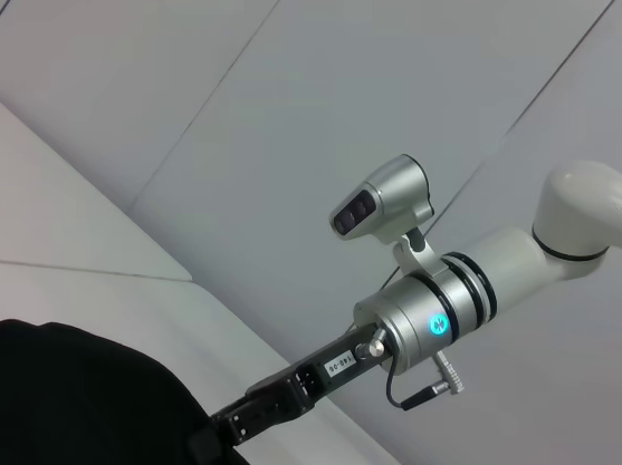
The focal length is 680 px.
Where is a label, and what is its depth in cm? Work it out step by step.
Location: (345, 360)
Edge pixels: (327, 370), (353, 355)
Apparent size = √((353 - 327)² + (370 - 355)²) = 30 px
True size ≈ 2.2 cm
Depth = focal length × true size / apparent size = 680 × 2.2 / 30 = 49.9 cm
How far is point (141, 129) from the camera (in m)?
1.031
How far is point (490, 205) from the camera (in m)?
0.871
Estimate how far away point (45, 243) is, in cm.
69.7
